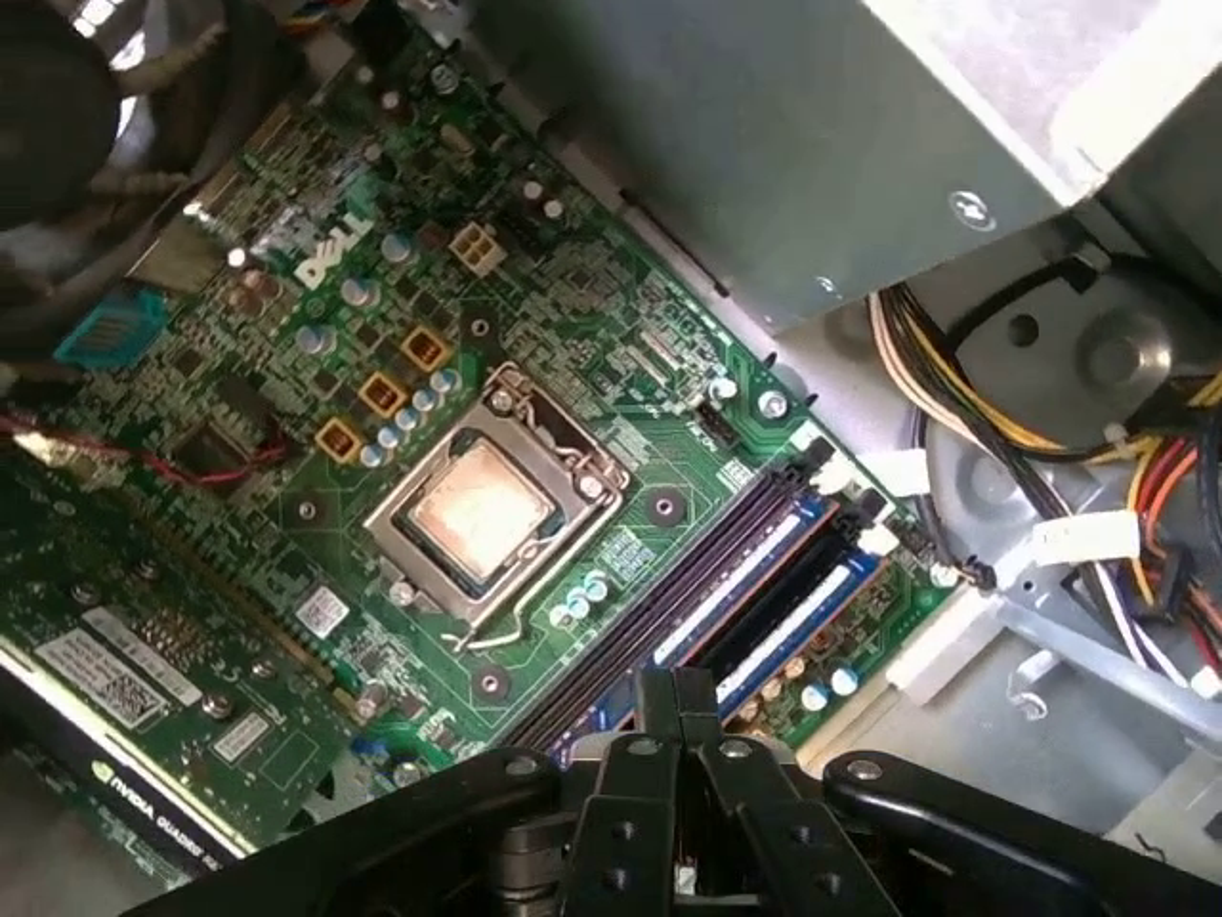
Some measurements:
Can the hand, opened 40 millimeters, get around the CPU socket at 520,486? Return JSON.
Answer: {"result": false}
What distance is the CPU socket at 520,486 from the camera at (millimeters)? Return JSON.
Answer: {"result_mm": 218}
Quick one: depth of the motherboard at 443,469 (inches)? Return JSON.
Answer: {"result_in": 8.6}
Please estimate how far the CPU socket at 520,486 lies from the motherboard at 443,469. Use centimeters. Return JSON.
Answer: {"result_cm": 2.3}
